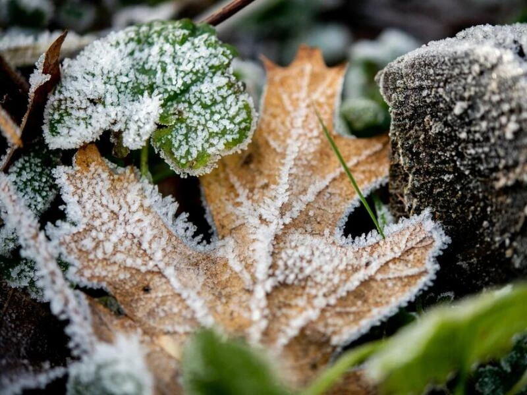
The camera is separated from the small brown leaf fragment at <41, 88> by 5.7 in.
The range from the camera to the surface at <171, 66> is 5.9 in.
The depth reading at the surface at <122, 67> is 5.9 in.
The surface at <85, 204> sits 5.5 in from the camera.
